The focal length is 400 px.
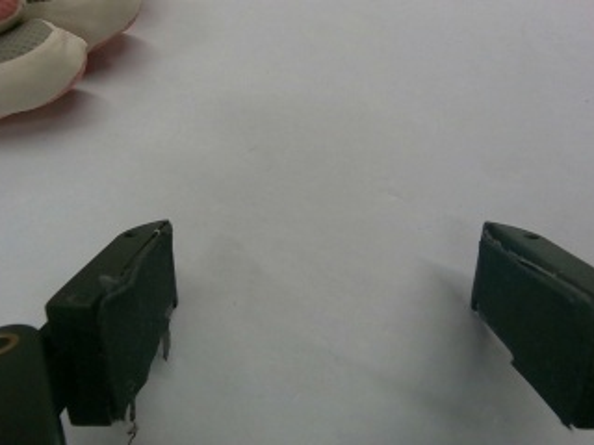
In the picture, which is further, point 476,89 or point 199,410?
point 476,89

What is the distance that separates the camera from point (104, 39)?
0.139 m

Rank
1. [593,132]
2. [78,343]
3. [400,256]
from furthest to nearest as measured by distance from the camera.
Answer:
[593,132] > [400,256] > [78,343]

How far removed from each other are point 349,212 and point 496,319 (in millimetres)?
54

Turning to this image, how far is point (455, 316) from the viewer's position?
0.115 meters

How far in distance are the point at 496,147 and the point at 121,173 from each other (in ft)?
0.422

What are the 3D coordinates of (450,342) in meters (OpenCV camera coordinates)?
(0.042, 0.033, 0.111)

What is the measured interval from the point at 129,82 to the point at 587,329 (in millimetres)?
153

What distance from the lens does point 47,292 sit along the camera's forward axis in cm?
10.5

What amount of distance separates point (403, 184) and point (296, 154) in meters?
0.037

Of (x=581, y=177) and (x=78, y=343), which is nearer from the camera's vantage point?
(x=78, y=343)

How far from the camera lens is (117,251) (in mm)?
78

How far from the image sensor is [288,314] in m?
0.112

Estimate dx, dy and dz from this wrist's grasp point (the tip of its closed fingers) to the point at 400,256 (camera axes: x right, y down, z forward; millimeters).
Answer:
(24, 2, 9)

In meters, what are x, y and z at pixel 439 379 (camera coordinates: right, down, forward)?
(0.037, 0.041, 0.107)

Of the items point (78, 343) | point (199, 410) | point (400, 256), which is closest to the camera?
point (78, 343)

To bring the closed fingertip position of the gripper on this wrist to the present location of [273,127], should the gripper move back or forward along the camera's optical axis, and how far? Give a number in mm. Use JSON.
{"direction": "forward", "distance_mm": 29}

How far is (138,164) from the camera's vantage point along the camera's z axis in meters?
0.131

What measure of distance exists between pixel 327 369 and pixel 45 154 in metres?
0.112

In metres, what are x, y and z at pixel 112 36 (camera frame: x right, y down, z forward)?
(-0.065, -0.065, 0.139)

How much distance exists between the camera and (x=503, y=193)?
0.135 m

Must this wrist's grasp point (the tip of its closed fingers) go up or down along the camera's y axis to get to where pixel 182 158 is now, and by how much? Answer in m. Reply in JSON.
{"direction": "up", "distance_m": 0.030}

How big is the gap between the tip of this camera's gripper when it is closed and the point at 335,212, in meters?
0.019

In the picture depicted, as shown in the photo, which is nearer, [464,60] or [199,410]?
[199,410]

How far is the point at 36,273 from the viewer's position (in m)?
0.112

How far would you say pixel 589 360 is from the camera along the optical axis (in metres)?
0.063

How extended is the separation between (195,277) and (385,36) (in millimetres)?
127
